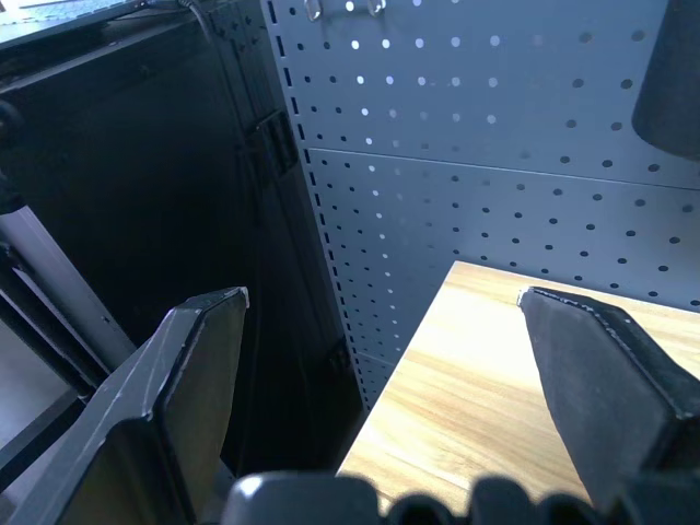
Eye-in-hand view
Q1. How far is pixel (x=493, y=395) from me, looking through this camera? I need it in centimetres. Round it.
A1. 28

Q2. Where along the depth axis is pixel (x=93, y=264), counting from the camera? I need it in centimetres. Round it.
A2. 40

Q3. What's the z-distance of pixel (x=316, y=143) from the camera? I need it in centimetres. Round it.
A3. 43

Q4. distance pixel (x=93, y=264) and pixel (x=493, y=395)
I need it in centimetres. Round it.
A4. 36

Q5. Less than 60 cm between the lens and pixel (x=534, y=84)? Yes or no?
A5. Yes.

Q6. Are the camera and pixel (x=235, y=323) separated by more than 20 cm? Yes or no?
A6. No.

